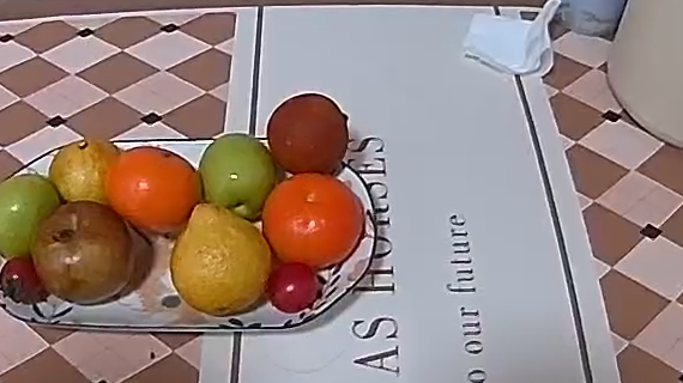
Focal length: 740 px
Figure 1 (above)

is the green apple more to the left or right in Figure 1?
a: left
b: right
a: left

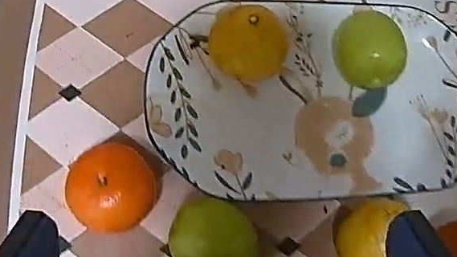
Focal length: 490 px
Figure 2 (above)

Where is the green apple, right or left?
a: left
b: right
b: right

